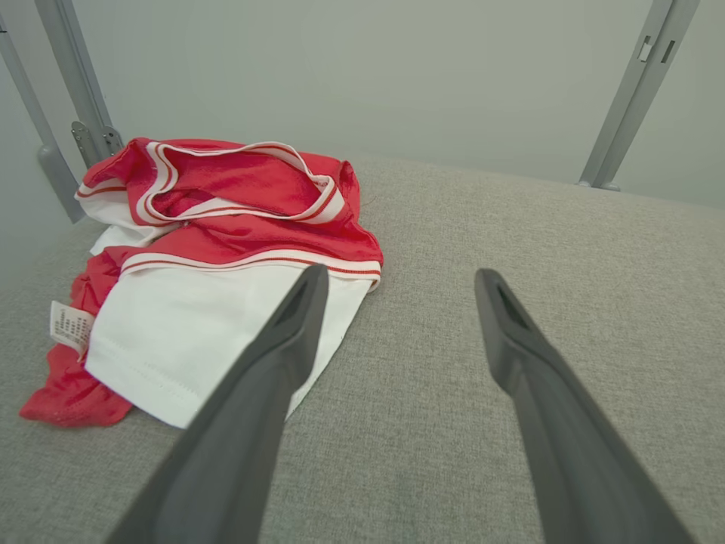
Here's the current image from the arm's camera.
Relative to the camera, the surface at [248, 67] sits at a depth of 55.9cm.
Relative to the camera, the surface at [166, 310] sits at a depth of 19.2cm.
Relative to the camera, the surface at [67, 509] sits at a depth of 15.3cm.
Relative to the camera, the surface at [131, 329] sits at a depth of 18.2cm.
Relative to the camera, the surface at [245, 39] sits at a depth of 53.3cm.
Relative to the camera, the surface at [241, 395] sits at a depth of 7.1cm.
